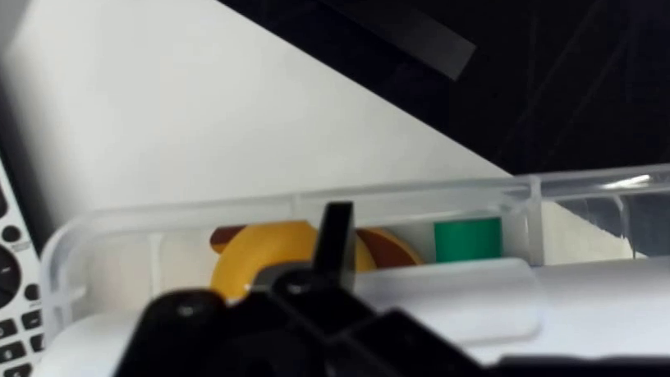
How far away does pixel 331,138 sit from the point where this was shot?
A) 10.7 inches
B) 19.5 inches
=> A
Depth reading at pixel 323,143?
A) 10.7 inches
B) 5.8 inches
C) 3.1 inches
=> A
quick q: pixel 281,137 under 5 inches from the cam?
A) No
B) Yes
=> A
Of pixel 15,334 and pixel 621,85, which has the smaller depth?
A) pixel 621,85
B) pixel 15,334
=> B
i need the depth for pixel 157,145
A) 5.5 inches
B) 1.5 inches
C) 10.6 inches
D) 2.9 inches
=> C
